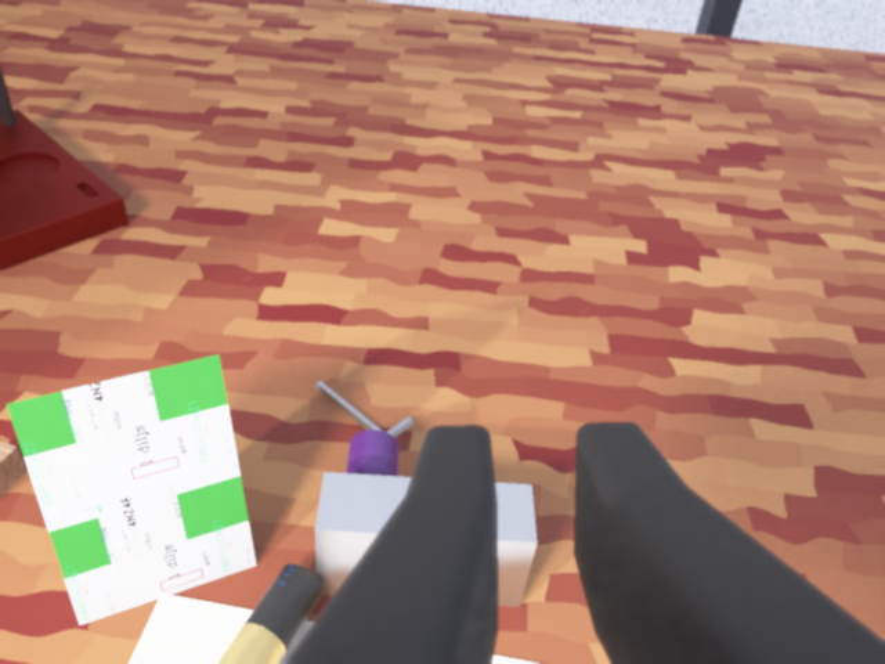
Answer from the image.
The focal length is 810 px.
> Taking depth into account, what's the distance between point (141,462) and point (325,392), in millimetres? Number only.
124
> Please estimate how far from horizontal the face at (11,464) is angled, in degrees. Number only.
89
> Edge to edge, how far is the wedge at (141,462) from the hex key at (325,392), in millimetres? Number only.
72
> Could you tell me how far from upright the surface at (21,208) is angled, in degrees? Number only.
90
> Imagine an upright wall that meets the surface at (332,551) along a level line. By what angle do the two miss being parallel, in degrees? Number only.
0
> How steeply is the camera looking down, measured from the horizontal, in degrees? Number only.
40
